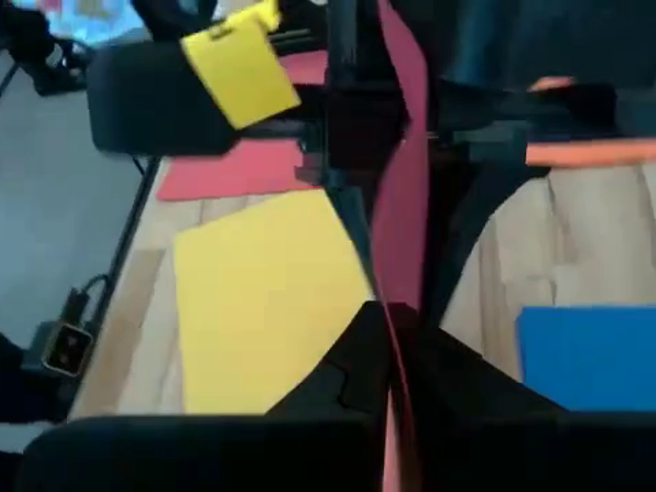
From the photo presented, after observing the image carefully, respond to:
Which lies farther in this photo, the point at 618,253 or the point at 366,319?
the point at 618,253

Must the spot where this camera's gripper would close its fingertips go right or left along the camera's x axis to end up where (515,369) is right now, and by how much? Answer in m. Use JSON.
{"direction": "right", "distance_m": 0.132}

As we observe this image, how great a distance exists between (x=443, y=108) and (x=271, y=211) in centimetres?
37.0

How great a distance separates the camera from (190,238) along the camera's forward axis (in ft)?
1.671

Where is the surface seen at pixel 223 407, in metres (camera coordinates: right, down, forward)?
(-0.092, 0.143, 0.399)

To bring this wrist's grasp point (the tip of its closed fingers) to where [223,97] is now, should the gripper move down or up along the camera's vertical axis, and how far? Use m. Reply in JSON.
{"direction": "up", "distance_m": 0.056}

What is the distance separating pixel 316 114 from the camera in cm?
13.7

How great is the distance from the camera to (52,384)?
1.448 ft

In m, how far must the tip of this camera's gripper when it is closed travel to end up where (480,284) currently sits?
0.301

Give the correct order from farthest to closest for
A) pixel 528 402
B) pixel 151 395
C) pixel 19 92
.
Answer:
pixel 19 92, pixel 151 395, pixel 528 402

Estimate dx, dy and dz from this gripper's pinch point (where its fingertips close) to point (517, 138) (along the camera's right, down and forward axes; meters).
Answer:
(0.048, -0.055, 0.039)

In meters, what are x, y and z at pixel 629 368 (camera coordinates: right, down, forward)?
(0.226, 0.092, 0.319)

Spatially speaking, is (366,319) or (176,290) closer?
(366,319)

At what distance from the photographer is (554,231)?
38.9 centimetres

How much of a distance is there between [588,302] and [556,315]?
28 millimetres

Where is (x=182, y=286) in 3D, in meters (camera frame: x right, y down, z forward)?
(-0.153, 0.043, 0.479)

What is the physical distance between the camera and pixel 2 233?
1.836 meters

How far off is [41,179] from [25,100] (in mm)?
667

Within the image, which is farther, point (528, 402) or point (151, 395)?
point (151, 395)

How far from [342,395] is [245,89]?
0.081 m

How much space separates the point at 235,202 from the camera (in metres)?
0.517

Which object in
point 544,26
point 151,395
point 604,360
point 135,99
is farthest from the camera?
point 151,395

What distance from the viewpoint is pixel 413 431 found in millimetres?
80

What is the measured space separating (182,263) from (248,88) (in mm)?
410

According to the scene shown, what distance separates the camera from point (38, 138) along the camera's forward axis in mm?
2099

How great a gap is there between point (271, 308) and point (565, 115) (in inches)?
13.10

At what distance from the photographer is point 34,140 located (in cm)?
210.3
